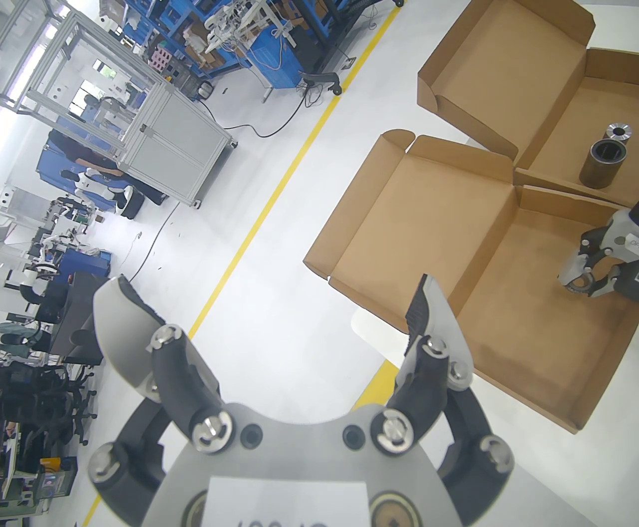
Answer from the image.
nearer of the point at (350,229) and the point at (332,56):
the point at (350,229)
the point at (84,417) camera distance:
7.1 feet
the point at (318,339) camera depth:
4.0 feet
depth offset the point at (257,113) relative to the point at (330,53):
2.2 feet
